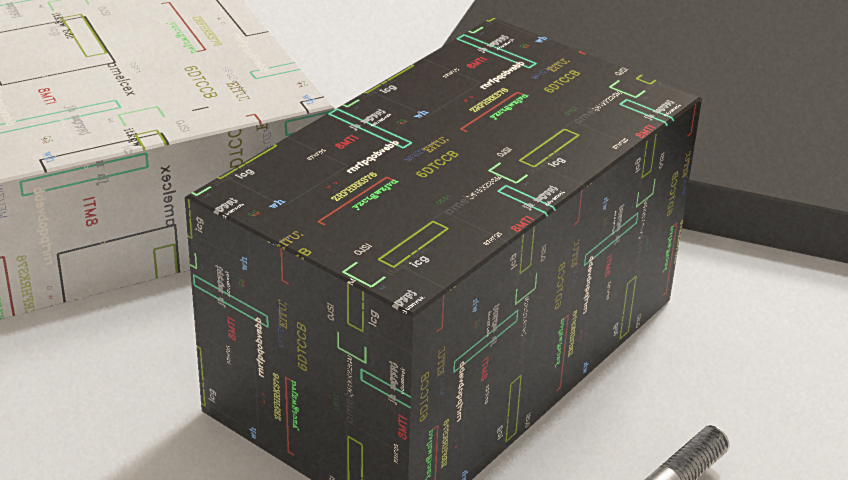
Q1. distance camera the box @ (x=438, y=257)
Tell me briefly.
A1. Estimated at 388 mm.

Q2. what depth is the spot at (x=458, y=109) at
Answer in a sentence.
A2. That's 450 mm.

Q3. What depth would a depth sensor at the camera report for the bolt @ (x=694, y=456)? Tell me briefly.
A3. Depth: 427 mm.

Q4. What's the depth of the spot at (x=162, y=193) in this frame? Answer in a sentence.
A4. I'd estimate 491 mm.

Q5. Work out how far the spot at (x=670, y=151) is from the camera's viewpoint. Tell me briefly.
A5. 457 mm from the camera.

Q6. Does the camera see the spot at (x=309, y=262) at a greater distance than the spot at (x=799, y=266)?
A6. No.

